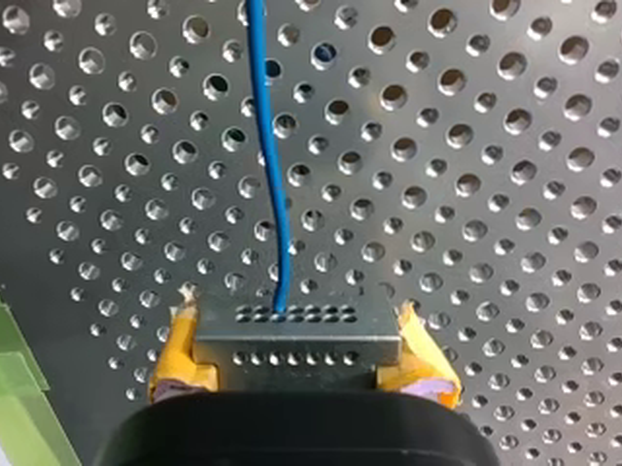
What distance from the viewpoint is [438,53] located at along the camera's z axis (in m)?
0.20

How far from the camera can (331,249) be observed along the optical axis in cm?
24.0

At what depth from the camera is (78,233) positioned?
0.789 ft

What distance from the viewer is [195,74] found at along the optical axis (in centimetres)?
20.8

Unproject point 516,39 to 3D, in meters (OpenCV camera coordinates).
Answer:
(0.068, -0.064, 0.201)

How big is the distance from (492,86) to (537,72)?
15 mm

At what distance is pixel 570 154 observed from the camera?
22.3 centimetres

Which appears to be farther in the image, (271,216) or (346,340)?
(271,216)

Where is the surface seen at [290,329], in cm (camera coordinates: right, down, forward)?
(-0.4, 1.9, 11.5)

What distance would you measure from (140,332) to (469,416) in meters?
0.16

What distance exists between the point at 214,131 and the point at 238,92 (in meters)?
0.02

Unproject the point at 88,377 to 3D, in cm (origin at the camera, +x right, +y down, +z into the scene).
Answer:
(-10.8, 7.0, 27.7)

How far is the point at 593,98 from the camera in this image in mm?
209

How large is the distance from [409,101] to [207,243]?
9.8 centimetres

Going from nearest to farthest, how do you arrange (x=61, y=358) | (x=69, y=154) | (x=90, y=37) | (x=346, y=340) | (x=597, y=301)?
(x=346, y=340) < (x=90, y=37) < (x=69, y=154) < (x=597, y=301) < (x=61, y=358)

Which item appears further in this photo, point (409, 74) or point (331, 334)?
point (409, 74)

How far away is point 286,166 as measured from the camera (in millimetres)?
224

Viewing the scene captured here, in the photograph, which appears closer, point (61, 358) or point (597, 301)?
point (597, 301)

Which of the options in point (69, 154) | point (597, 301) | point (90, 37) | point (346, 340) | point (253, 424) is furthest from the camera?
point (597, 301)

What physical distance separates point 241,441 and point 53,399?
0.25m

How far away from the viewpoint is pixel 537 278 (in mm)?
244

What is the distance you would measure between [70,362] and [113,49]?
0.15m

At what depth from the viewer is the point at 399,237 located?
237 mm
